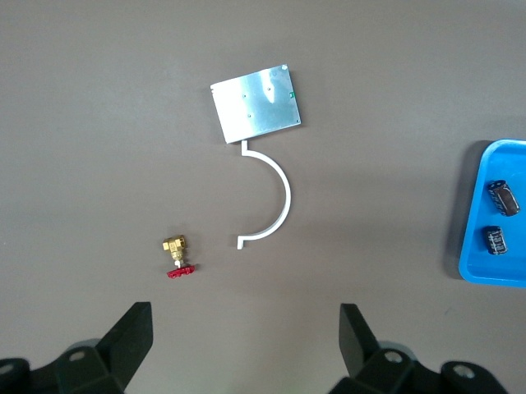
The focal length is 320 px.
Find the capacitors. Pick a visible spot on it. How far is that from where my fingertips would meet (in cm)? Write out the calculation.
Where the fingertips would meet: at (245, 320), depth ≈ 16.4 cm
Capacitors: at (493, 240), depth ≈ 56.9 cm
Ahead = object depth − fingertip depth = 56.9 − 16.4 = 40.5 cm
Right of the fingertips ≈ 42.1 cm
Down from the fingertips ≈ 0.9 cm
Total distance = √(ahead² + right² + down²) = √(40.5² + 42.1² + 0.9²) = 58.4 cm
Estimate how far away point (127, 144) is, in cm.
58.0
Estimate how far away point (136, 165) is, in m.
0.587
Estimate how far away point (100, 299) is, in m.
0.639
